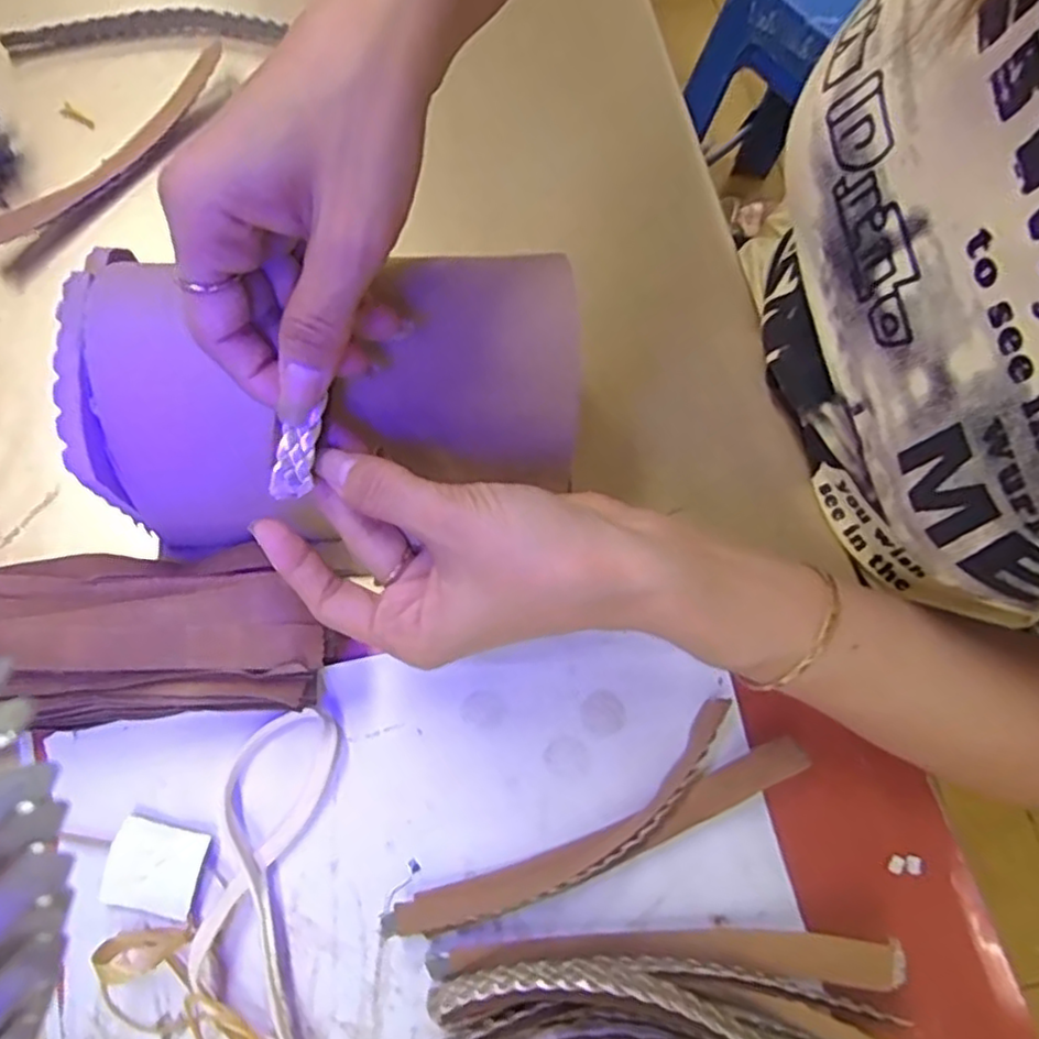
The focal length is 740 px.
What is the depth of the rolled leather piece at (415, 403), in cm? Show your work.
Endpoints: (54, 399), (578, 406)
True size: about 22.3 cm
Size in pixels = sqrt((578 - 54)^2 + (406 - 399)^2) = 524 px
Depth = focal length * true size / size in pixels = 740 * 22.3 / 524 = 31.5 cm
